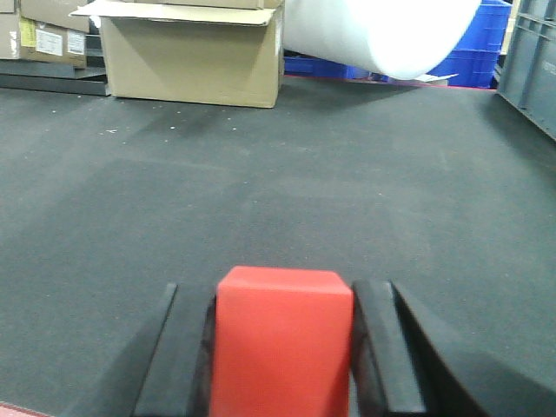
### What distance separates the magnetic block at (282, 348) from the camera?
3.9 inches

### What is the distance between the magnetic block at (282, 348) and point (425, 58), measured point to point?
50.9 inches

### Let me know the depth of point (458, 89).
50.6 inches

